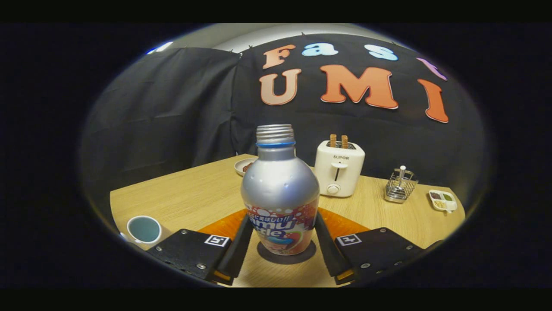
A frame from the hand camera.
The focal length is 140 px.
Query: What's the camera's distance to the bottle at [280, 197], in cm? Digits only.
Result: 9.2
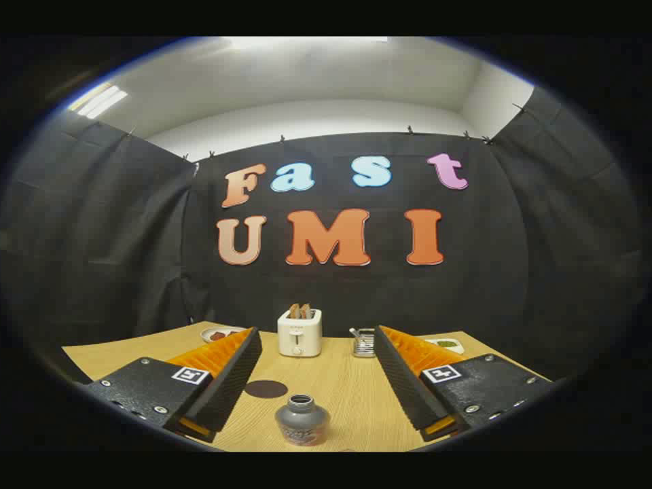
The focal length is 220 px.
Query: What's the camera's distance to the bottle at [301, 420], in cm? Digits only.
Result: 23.6
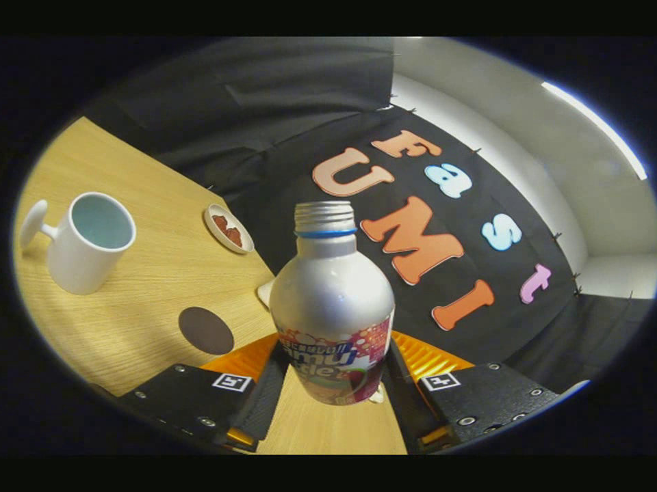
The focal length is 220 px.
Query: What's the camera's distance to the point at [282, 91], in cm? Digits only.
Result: 71.2
